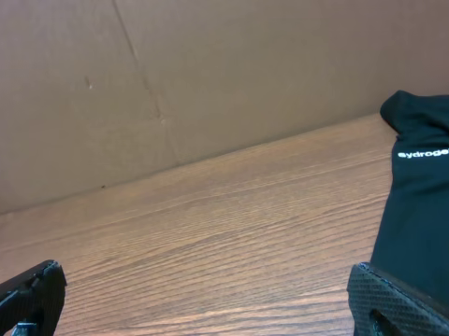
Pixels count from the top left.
How far is the black garment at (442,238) from where the fingertips are in millimeters?
301

